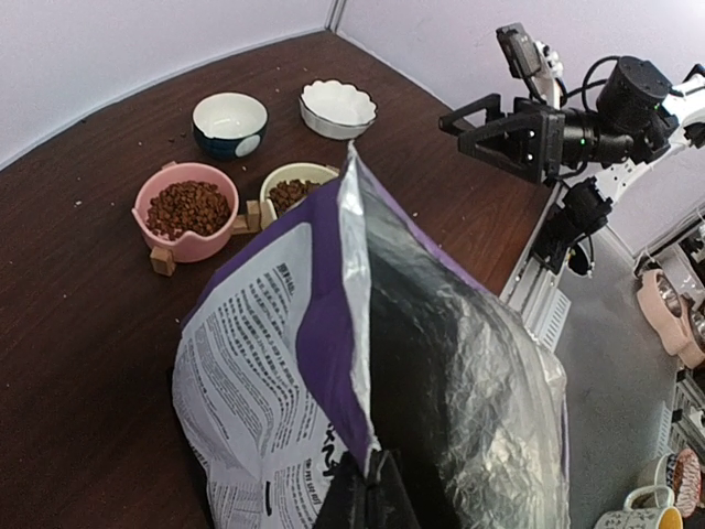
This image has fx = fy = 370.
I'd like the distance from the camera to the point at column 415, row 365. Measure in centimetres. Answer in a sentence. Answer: The distance between the lens and the point at column 415, row 365 is 10.3 centimetres.
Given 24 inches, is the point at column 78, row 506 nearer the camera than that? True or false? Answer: true
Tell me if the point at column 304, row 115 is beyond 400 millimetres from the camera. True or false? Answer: true
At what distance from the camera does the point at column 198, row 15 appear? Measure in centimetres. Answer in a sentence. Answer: From the lens, the point at column 198, row 15 is about 53.6 centimetres away.
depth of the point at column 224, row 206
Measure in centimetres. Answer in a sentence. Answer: The point at column 224, row 206 appears at a camera distance of 43.5 centimetres.
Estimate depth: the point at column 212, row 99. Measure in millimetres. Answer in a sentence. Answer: The camera sees the point at column 212, row 99 at a depth of 484 millimetres.
